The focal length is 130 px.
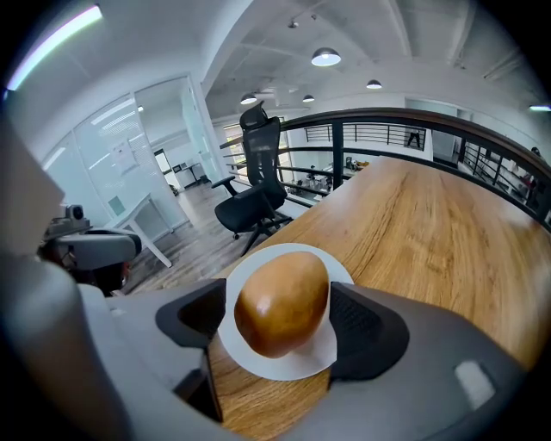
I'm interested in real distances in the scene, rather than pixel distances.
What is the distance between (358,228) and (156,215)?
98.36 inches

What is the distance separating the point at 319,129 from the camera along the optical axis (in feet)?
17.33

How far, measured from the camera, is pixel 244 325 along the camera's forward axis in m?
0.07

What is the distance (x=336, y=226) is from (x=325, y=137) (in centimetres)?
693.6

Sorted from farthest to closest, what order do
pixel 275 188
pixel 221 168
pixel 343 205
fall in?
pixel 221 168
pixel 275 188
pixel 343 205

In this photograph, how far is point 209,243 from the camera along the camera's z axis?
4.730ft

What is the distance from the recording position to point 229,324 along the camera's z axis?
0.358 feet

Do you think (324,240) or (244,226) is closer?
(324,240)

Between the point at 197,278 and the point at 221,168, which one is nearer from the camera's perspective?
the point at 197,278

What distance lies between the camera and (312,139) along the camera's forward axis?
5.55 m

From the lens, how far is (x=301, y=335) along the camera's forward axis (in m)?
0.06

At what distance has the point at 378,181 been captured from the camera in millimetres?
289

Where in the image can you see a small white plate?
(275, 366)

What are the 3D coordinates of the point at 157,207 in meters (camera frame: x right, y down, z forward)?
(-1.877, -0.180, 1.612)

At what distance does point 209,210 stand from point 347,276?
2499mm

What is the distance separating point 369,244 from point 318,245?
0.07 meters

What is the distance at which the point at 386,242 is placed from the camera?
152 millimetres

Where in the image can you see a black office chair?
(255, 186)

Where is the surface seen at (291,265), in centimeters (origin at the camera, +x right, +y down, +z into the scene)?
(1.0, 3.2, 8.4)

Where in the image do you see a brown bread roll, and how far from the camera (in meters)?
(281, 303), 0.065 meters
